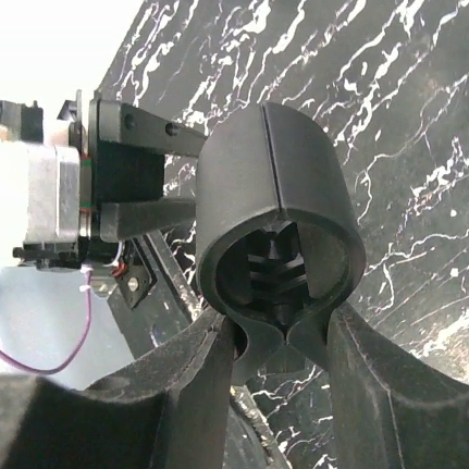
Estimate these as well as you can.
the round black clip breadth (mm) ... 40
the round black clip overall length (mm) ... 73
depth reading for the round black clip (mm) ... 134
